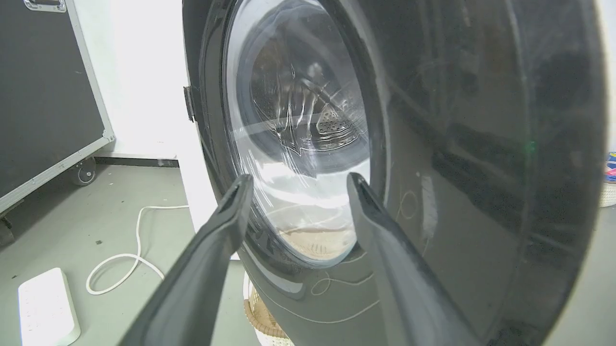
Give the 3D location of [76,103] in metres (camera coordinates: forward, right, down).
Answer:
(0.861, -0.886, -0.251)

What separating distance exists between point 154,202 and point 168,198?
49 millimetres

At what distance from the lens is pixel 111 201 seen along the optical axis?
0.907 meters

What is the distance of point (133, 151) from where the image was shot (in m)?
1.104

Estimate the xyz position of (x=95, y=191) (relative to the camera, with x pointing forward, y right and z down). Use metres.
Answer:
(0.961, -0.894, 0.101)

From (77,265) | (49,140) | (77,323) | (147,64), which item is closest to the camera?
(77,323)

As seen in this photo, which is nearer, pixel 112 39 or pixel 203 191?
pixel 203 191

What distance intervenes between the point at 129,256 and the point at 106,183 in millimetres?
523

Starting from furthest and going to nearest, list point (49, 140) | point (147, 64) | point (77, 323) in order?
1. point (147, 64)
2. point (49, 140)
3. point (77, 323)

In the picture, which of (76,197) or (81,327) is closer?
(81,327)

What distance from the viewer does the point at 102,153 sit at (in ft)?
3.628

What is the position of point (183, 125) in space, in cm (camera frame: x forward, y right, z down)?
(45.5, -24.0, -8.4)

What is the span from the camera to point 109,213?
84.8 centimetres

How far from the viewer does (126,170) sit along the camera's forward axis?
1.114 meters

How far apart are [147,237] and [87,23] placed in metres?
0.845

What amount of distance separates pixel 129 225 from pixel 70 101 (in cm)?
52.8

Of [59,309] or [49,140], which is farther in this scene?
[49,140]

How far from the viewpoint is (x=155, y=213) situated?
852mm

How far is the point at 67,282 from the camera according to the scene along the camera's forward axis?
591mm

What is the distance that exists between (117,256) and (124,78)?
2.344 ft

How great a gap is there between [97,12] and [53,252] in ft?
2.801

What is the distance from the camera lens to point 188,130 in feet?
1.514

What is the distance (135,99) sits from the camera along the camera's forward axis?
0.985 m
